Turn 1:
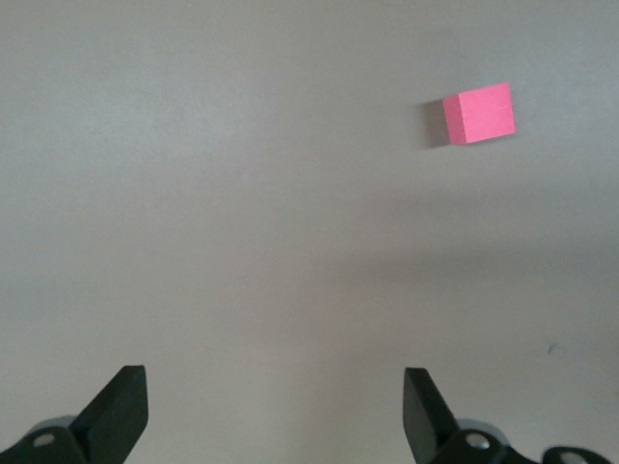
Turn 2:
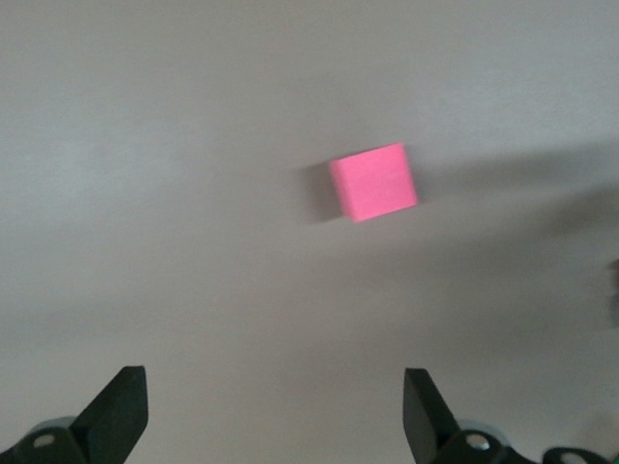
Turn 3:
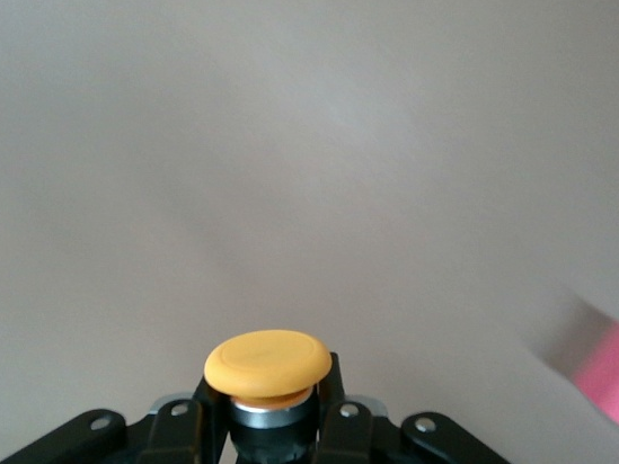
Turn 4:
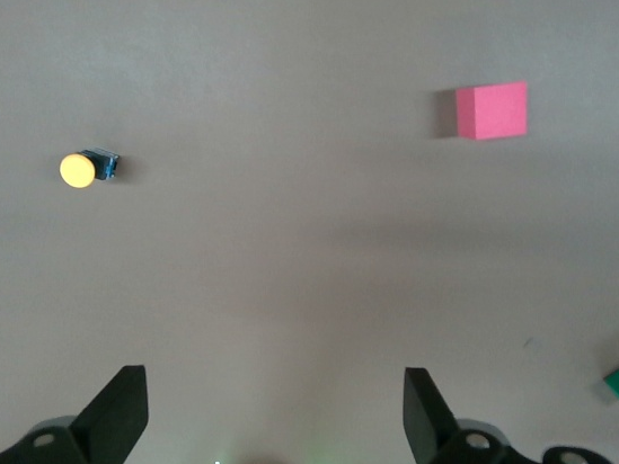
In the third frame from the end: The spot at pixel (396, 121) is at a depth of 17.8 inches.
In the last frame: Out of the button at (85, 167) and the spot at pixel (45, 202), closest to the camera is the button at (85, 167).
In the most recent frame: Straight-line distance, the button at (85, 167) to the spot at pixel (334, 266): 13.3 inches.
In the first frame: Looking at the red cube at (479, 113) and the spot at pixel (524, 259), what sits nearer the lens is the red cube at (479, 113).
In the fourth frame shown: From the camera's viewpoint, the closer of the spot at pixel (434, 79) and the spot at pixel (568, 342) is the spot at pixel (434, 79).
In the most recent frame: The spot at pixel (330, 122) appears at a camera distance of 22.0 inches.
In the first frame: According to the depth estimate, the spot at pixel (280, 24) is 21.6 inches from the camera.
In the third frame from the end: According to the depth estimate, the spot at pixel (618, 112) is 18.5 inches from the camera.
